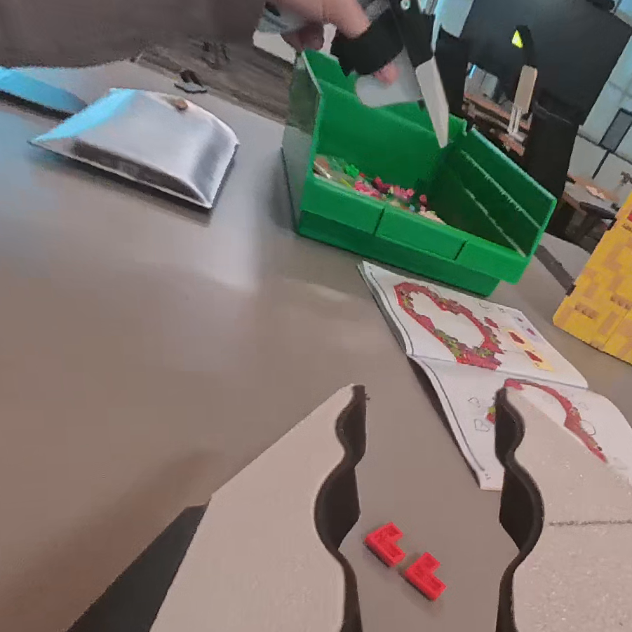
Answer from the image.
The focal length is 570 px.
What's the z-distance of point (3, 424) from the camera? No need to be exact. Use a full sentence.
From the viewpoint of this photo, point (3, 424) is 22 centimetres away.
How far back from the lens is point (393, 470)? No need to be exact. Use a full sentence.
The camera is separated from point (393, 470) by 26 centimetres.
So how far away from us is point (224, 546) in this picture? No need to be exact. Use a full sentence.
The depth of point (224, 546) is 9 centimetres.
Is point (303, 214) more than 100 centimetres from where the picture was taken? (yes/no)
No.
